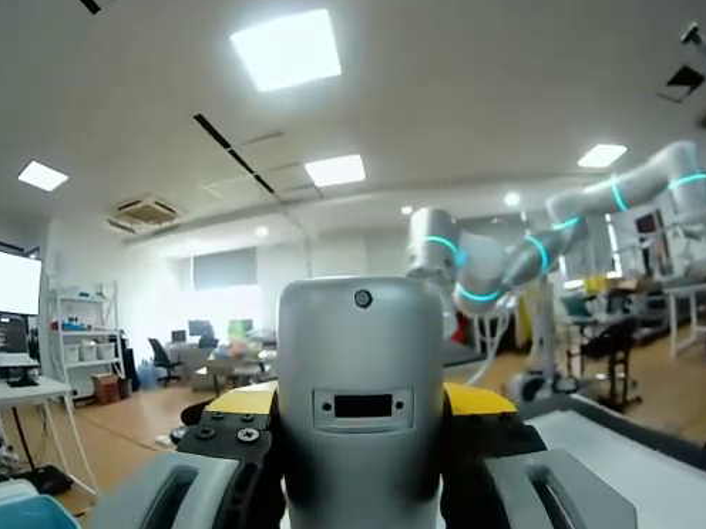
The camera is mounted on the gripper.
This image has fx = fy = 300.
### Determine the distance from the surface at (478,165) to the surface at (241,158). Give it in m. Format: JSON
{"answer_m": 2.79}

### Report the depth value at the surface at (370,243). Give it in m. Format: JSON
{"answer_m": 4.93}

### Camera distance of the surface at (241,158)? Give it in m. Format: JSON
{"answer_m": 2.73}

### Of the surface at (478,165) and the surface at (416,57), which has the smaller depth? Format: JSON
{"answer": "surface at (416,57)"}

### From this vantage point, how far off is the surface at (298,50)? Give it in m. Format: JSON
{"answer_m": 1.46}

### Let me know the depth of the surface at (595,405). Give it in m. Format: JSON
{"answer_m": 0.47}

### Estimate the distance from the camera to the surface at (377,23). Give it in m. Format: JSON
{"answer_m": 1.36}

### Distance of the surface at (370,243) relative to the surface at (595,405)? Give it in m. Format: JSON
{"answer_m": 4.51}

